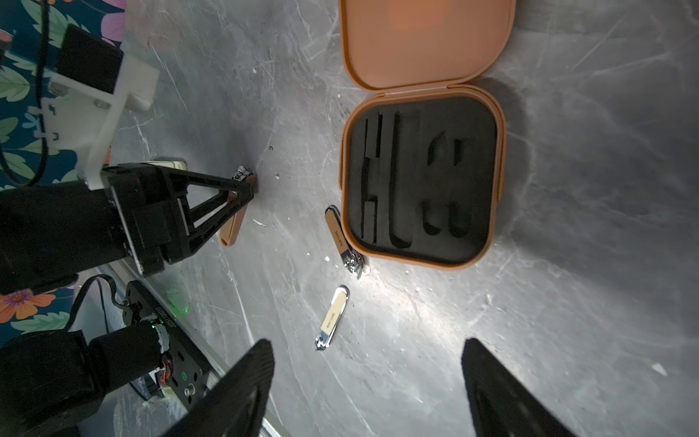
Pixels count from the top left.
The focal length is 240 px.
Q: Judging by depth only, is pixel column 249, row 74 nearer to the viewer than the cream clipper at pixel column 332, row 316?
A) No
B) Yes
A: A) No
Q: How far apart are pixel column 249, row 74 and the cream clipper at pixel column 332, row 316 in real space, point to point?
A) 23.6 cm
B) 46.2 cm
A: A) 23.6 cm
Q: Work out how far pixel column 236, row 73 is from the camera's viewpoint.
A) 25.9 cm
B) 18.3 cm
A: A) 25.9 cm
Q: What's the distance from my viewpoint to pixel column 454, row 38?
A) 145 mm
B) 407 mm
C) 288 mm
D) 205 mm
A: A) 145 mm
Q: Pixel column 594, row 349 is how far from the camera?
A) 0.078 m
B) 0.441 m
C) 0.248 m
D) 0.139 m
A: D) 0.139 m
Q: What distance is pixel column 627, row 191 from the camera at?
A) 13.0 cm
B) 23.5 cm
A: A) 13.0 cm
